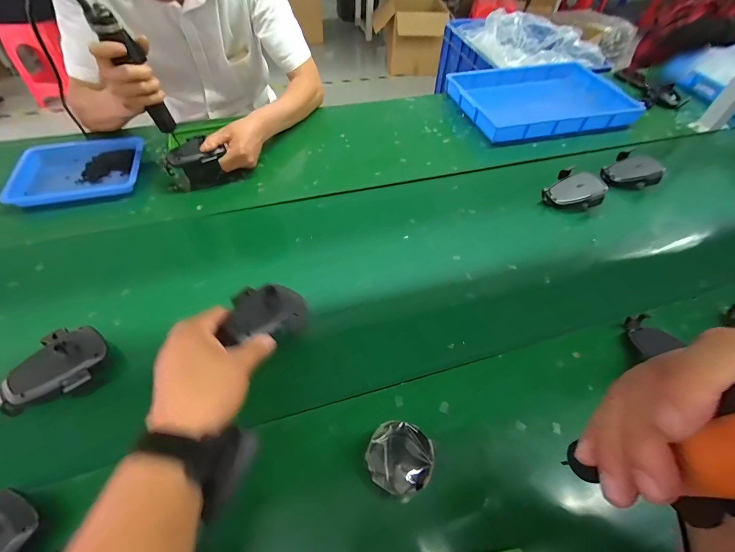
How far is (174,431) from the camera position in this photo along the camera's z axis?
0.808 feet

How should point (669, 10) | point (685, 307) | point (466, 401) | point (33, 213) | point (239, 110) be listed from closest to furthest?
point (466, 401), point (685, 307), point (33, 213), point (239, 110), point (669, 10)

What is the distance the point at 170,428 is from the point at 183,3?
0.859m

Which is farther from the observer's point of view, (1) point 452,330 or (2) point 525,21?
(2) point 525,21

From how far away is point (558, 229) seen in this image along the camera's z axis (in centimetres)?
66.6

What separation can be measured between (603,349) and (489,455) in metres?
0.220

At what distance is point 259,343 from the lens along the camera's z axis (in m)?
0.351

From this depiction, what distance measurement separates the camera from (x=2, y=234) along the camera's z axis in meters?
0.567

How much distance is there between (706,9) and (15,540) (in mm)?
1761

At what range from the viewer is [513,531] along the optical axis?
34.1 cm

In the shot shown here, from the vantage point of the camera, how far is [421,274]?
0.568 meters

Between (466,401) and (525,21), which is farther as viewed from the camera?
(525,21)

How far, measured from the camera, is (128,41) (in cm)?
52.2

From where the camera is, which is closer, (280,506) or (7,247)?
(280,506)

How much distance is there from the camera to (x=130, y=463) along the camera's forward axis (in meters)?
0.239

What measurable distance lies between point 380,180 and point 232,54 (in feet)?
1.687

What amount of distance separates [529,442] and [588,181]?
0.512 metres

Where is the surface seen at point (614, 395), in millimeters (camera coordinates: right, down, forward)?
(128, 62, 172)

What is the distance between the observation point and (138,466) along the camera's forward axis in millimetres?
242

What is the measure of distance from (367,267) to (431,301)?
12.4 centimetres

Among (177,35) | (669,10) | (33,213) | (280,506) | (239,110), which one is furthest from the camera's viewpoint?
(669,10)

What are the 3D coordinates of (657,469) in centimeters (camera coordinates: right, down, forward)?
(12.2, 8.1, 13.9)

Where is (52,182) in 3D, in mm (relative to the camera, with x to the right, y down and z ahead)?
(-616, -182, 648)
